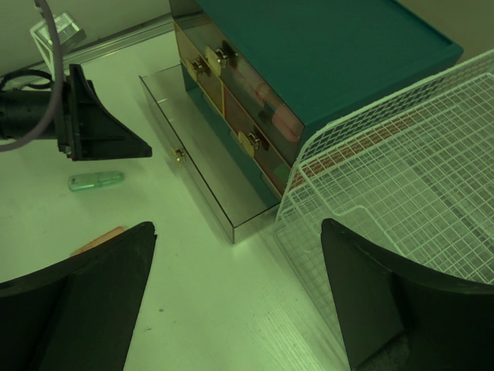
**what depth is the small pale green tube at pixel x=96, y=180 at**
~492 millimeters.

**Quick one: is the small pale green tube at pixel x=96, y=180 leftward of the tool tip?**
Yes.

